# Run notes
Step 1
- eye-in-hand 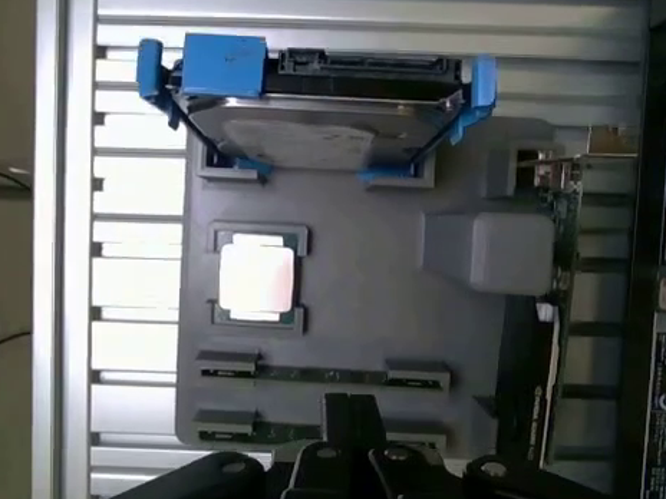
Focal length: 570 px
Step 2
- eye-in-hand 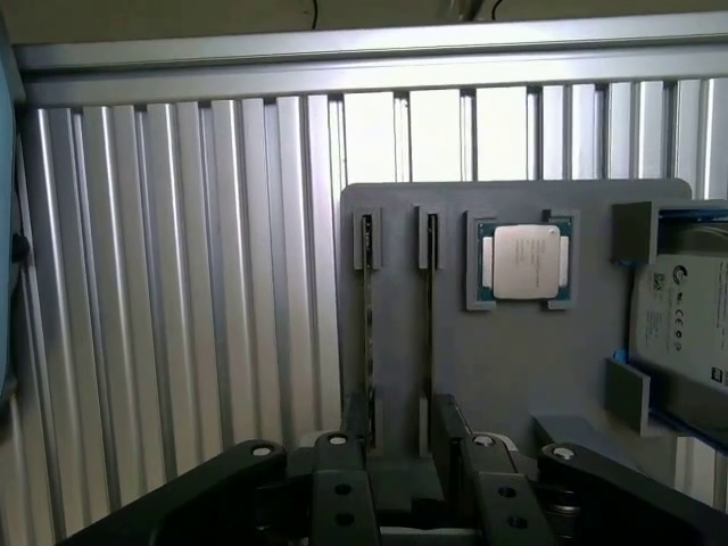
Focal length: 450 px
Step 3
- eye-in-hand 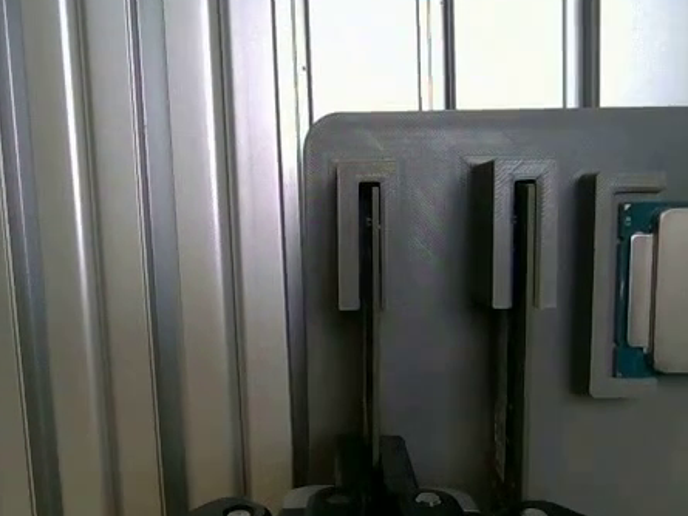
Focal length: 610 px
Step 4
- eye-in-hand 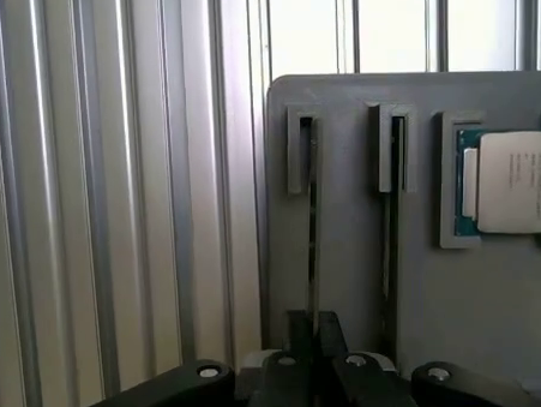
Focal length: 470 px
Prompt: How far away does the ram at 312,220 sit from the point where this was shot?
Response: 20.8 cm

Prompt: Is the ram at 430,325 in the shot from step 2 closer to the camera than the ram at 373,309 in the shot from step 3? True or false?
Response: false

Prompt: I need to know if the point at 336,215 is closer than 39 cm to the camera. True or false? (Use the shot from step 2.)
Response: true

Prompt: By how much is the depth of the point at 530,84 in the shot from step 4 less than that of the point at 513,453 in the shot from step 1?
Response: 8.6 cm

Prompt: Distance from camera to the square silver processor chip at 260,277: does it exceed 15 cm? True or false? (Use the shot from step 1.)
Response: true

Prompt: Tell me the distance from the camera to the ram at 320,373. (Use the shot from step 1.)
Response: 33.7 cm

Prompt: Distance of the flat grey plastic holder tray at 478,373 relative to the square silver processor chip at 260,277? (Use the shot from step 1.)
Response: 14.2 cm

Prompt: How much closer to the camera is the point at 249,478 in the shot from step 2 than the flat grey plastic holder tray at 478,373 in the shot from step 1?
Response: 24.9 cm

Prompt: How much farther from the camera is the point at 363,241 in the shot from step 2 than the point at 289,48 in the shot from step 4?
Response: 3.7 cm

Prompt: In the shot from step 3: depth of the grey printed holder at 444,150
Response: 16.3 cm

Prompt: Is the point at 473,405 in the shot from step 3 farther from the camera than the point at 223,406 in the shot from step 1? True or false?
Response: false

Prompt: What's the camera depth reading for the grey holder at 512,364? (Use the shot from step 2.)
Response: 27.3 cm

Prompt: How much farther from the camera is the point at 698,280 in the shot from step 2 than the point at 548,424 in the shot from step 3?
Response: 4.1 cm

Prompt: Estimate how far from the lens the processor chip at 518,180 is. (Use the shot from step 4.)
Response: 19.2 cm

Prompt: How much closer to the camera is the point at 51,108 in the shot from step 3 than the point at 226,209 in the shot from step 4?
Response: 5.0 cm

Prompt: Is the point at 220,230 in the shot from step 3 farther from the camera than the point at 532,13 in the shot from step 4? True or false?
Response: false

